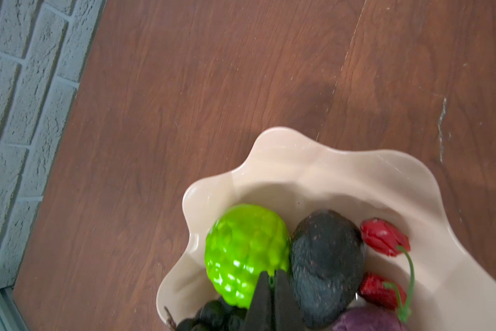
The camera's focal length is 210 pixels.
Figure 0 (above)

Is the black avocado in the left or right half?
right
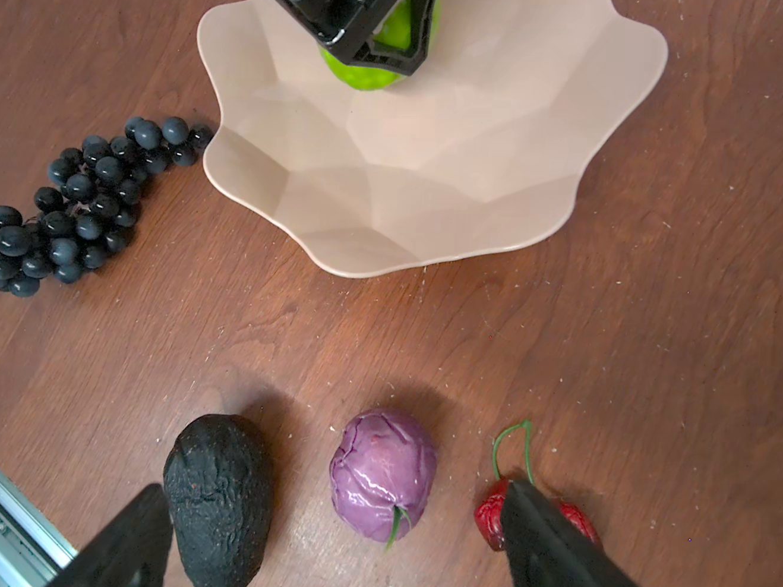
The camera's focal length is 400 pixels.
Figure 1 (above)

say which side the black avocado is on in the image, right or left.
left
